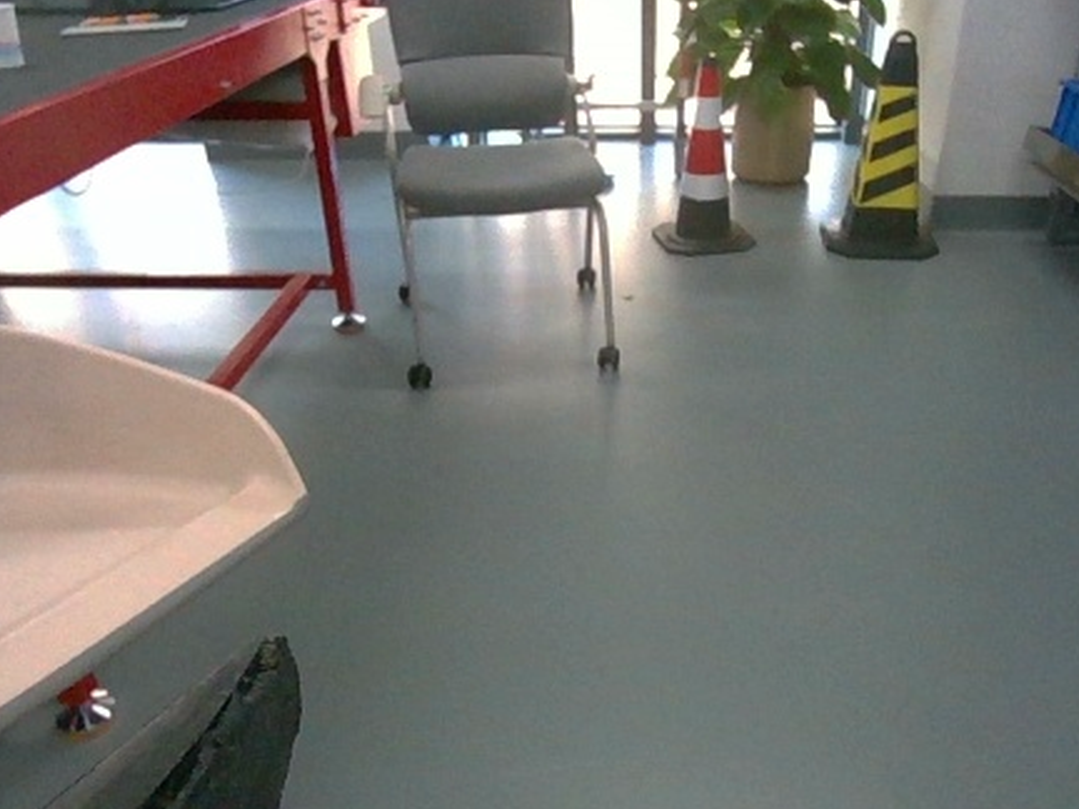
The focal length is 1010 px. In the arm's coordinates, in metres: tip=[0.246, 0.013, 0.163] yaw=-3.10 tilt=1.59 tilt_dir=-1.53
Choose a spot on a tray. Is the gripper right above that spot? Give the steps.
Tray: pixel (31, 498)
Spot straight below the gripper: below the picture
Offset right in the picture ≈ -0.191 m
Offset up in the picture ≈ 0.184 m
Picture right, in the arm's axes = (cos(yaw), sin(yaw)) = (cos(-3.10), sin(-3.10)) = (-0.999, -0.042)
Picture up, in the arm's axes = (-sin(yaw), cos(yaw)) = (0.042, -0.999)
Move = offset right * picture right + offset up * picture up = -0.191 * (-0.999, -0.042) + 0.184 * (0.042, -0.999) = (0.199, -0.176) m
New position = tip + move = (0.246, 0.013) + (0.199, -0.176) = (0.445, -0.163) m
Length of the move = sqrt(0.199^2 + (-0.176)^2) = 0.266 m
Lined up (within 0.02 m)? 0.266 >= 0.02, so no
